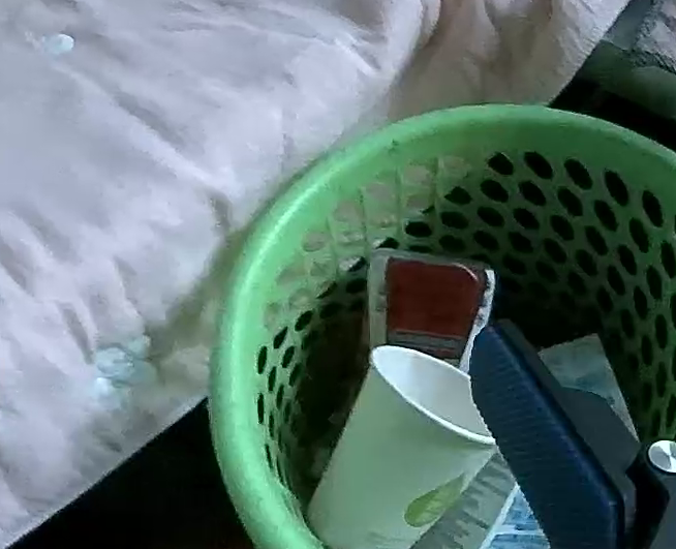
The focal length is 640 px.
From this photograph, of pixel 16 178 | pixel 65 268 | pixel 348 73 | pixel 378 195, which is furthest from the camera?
pixel 378 195

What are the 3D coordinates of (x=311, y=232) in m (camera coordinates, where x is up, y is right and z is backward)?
(0.021, -0.013, -0.310)

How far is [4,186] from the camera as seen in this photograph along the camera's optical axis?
25.9 cm

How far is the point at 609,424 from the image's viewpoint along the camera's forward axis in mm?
88

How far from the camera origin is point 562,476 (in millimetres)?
86

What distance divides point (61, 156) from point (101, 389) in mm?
108

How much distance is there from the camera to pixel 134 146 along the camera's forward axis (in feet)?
0.88

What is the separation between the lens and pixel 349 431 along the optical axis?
275 mm

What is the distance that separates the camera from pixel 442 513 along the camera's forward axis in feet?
0.89

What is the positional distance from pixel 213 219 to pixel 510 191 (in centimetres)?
17.6

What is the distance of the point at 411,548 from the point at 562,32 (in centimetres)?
27.2

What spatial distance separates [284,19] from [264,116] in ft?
0.25

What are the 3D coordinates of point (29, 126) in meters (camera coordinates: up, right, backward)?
(0.070, -0.152, -0.282)

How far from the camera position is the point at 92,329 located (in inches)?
9.80

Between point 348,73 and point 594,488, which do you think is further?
point 348,73

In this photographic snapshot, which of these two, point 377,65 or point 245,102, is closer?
point 245,102

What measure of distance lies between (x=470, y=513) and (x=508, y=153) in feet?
0.61

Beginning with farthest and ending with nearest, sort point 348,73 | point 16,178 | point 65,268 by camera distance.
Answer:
1. point 348,73
2. point 16,178
3. point 65,268

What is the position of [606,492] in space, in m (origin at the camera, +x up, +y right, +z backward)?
(-0.030, 0.036, -0.076)

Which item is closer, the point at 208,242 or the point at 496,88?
the point at 208,242

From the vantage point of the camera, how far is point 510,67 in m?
0.34

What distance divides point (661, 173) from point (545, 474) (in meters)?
0.26

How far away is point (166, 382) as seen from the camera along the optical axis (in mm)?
302
